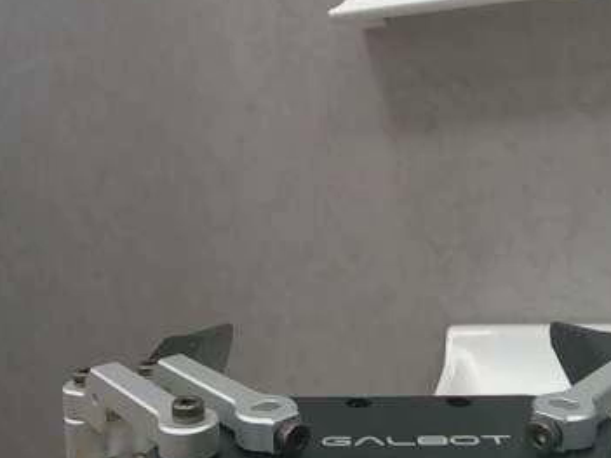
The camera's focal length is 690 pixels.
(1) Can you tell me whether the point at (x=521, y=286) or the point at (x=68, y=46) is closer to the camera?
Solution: the point at (x=521, y=286)
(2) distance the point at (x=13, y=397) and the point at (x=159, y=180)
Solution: 0.440 m
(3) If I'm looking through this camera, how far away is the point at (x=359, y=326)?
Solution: 0.874 m
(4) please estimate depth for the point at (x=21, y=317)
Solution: 1.061 m
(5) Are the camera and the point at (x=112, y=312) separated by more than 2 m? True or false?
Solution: false
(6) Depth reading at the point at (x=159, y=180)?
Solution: 0.933 m
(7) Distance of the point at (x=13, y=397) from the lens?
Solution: 1.098 m
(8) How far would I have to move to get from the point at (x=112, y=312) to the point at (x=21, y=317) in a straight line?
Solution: 0.160 m
